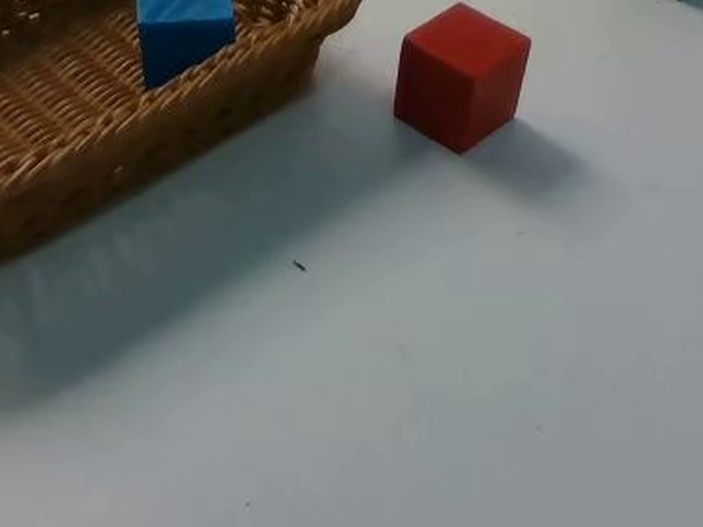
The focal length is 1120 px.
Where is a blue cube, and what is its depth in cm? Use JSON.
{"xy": [184, 24], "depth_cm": 57.6}
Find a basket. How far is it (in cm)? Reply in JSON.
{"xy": [139, 108], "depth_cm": 52.8}
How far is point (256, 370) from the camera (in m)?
0.506
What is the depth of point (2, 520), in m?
0.451
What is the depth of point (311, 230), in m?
0.569
